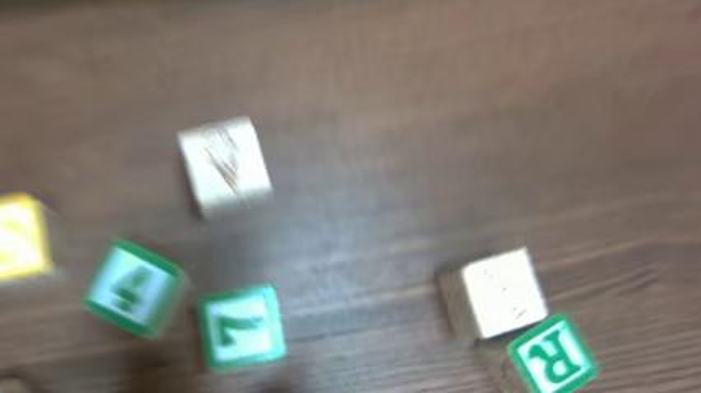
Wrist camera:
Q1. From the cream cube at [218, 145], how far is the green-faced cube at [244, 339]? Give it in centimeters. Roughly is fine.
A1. approximately 8 cm

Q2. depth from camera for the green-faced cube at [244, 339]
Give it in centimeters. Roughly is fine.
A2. approximately 20 cm

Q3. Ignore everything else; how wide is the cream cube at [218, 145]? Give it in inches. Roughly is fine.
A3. approximately 1 in

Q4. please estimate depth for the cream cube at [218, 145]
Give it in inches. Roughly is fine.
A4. approximately 8 in

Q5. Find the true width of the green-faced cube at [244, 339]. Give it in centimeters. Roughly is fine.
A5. approximately 3 cm

